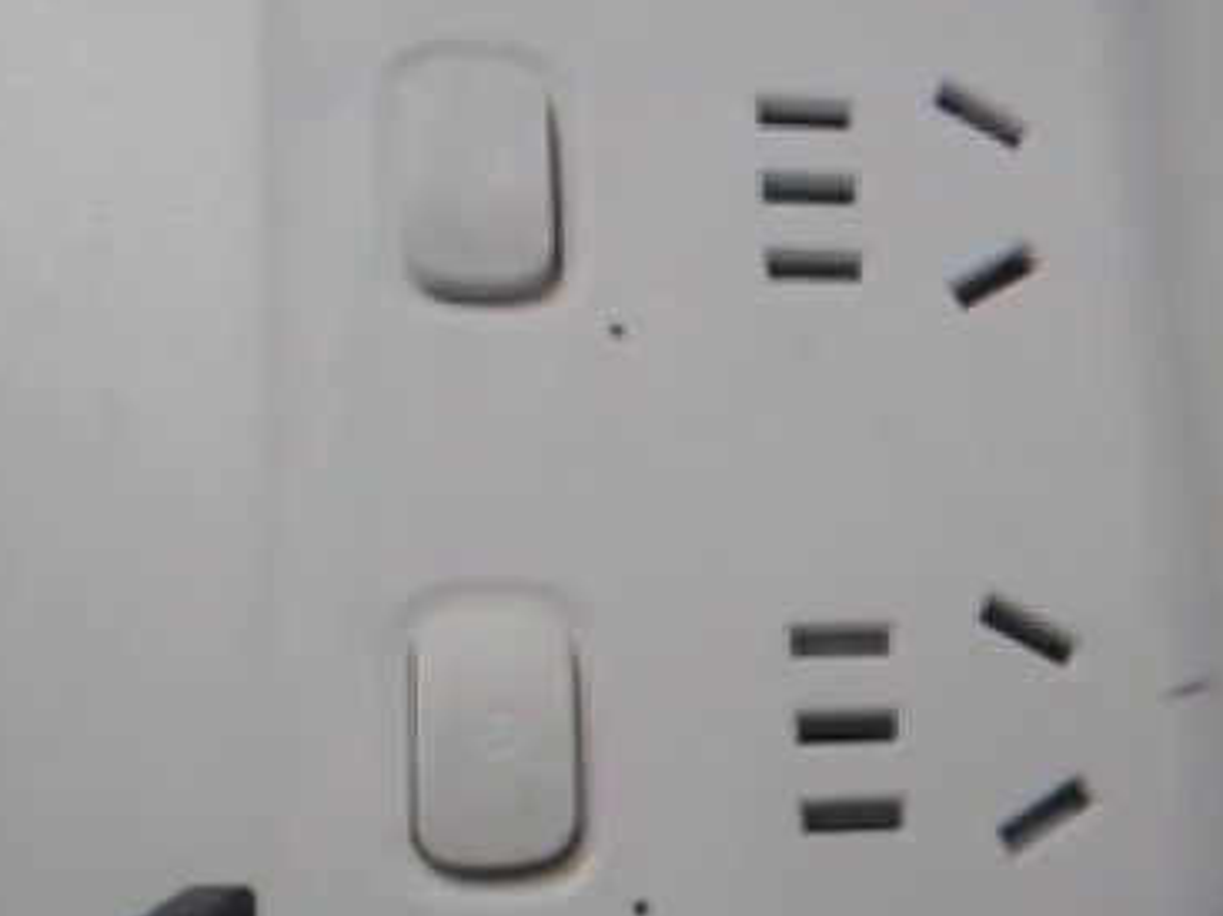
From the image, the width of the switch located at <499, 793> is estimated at 0.4 in.
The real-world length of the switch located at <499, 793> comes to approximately 0.8 in.
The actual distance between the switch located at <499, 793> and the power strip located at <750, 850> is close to 0.7 in.
